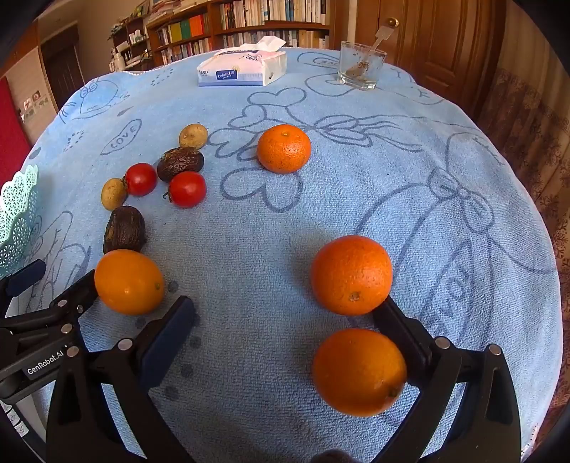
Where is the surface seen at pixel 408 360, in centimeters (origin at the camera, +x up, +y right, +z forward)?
(-4.9, 4.9, 6.5)

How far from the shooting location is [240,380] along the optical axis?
86 mm

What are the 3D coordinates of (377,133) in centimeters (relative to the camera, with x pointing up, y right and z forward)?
(10.6, 9.9, 19.6)

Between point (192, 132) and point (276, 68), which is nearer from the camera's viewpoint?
point (192, 132)

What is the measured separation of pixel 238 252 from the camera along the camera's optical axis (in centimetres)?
12.7

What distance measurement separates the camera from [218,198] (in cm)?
15.1

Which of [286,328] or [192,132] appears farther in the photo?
[192,132]

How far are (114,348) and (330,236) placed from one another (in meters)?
0.127

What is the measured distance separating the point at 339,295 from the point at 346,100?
255 millimetres

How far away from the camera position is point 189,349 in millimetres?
94

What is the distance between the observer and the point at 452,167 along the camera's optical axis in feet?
0.533

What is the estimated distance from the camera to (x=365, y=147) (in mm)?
182

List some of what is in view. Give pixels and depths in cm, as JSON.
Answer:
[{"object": "blue towel-covered counter", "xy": [445, 150], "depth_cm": 17.6}]

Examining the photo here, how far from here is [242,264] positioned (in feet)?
0.401

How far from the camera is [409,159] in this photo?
174mm

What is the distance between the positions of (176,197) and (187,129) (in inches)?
3.19

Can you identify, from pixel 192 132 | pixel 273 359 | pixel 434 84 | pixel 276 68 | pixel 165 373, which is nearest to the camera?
pixel 165 373

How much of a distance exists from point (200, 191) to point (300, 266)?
0.273 ft
